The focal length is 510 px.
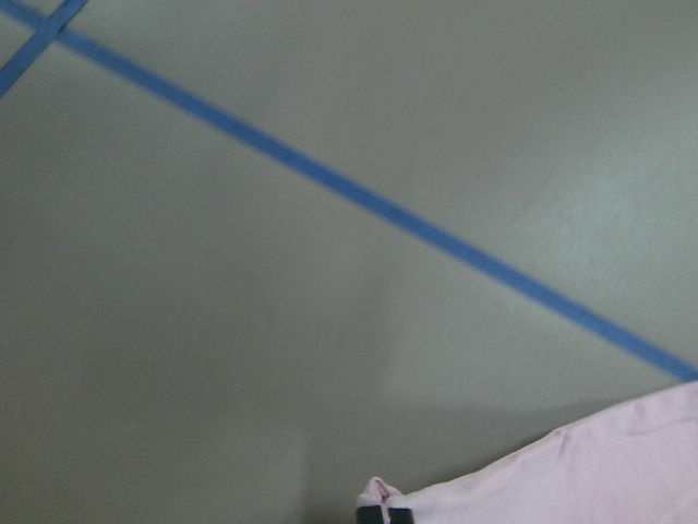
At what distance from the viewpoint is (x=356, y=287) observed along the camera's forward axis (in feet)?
0.761

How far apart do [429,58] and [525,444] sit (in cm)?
20.1

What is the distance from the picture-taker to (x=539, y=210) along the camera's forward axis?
0.842 feet

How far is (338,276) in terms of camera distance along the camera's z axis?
0.232 meters

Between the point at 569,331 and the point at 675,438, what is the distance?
0.067 meters

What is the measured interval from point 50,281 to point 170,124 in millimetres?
90

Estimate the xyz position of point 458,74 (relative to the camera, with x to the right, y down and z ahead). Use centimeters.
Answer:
(5.9, -10.3, 27.5)

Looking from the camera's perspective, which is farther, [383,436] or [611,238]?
[611,238]

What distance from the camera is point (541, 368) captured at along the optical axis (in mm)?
233

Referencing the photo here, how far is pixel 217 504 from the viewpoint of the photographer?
201mm

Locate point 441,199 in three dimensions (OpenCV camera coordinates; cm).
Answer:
(4.5, -3.3, 25.1)

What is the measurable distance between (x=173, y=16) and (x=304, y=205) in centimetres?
12.4

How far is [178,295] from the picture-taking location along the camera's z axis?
0.723 ft

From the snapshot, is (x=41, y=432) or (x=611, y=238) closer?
(x=41, y=432)

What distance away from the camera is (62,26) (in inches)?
9.93

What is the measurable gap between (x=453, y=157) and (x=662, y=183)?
11.7cm

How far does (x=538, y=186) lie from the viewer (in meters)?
0.261

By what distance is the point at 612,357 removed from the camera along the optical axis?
24.0cm

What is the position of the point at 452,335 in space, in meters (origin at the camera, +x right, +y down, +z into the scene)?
(0.047, 0.032, 0.233)

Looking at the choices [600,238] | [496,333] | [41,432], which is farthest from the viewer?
[600,238]

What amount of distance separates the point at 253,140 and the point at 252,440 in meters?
0.139

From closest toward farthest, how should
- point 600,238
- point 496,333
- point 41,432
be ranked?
point 41,432, point 496,333, point 600,238

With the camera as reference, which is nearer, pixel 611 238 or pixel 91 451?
pixel 91 451
